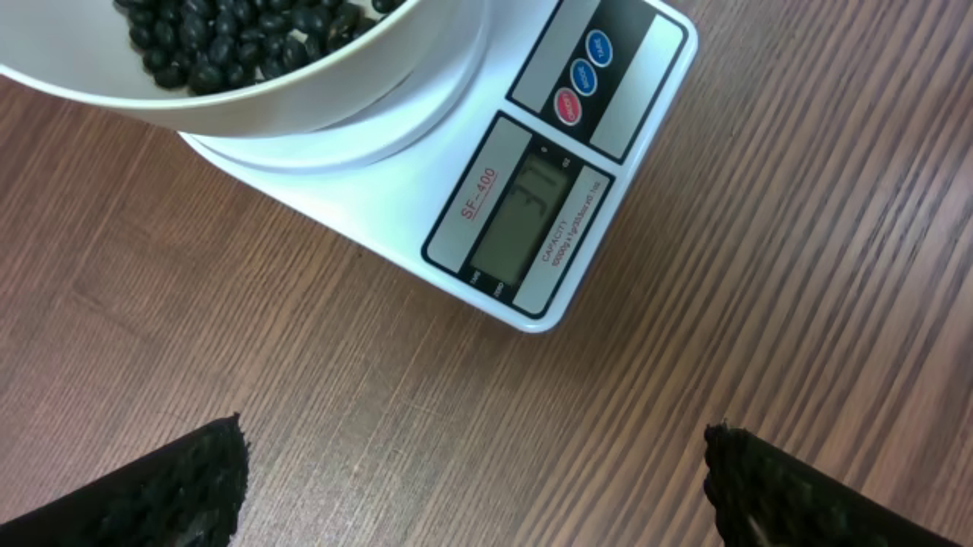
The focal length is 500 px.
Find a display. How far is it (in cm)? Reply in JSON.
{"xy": [505, 252], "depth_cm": 19.7}
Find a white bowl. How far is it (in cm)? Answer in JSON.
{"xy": [69, 55], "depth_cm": 14.7}
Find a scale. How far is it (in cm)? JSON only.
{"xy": [472, 177], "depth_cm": 19.7}
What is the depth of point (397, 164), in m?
0.194
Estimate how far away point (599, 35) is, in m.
0.205
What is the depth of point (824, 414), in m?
0.213
